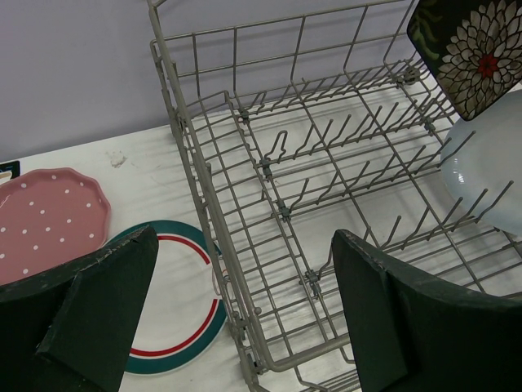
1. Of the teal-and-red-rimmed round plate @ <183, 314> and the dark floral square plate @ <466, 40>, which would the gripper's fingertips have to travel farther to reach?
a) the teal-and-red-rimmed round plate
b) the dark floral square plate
b) the dark floral square plate
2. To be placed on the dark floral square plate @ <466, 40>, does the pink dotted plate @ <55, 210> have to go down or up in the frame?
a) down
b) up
b) up
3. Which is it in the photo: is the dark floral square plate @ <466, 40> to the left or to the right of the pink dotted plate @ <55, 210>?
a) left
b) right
b) right
